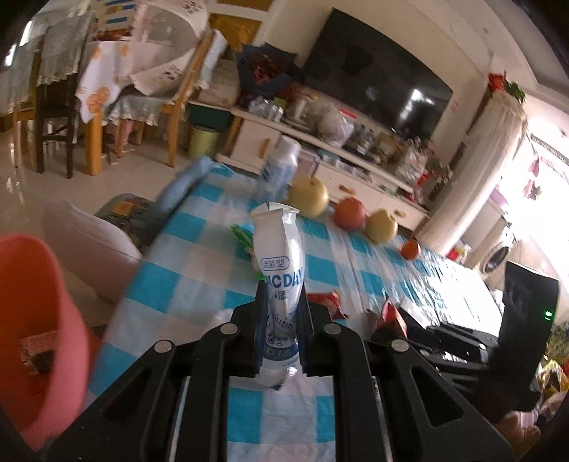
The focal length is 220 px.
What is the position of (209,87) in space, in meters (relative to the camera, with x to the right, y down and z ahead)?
(-0.476, -0.956, 1.152)

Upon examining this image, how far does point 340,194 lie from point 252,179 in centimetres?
112.5

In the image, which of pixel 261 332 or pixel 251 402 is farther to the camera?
pixel 251 402

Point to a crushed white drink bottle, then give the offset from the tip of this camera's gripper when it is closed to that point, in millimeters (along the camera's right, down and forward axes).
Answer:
(281, 256), offset (0, -25, -42)

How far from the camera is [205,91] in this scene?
1.171 metres

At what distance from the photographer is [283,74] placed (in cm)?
105.7

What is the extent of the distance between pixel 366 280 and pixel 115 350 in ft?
1.252

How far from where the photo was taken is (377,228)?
0.465m

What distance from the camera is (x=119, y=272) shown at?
0.212m

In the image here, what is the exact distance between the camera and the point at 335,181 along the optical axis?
1.440 meters

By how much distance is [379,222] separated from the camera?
0.462 meters

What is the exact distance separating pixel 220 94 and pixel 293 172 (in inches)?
47.61

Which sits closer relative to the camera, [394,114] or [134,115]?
[134,115]

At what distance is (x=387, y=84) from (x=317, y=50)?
0.576m

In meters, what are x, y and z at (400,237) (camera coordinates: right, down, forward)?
(0.354, 0.017, 0.579)

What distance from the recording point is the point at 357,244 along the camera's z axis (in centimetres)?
44.8

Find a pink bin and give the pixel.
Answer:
(39, 313)

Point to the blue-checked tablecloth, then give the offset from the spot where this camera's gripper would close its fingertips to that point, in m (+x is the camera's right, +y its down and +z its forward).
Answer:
(199, 263), offset (-0.102, 0.005, 0.127)

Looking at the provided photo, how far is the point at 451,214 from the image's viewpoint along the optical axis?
4.768ft

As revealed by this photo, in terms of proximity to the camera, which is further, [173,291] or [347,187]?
[347,187]
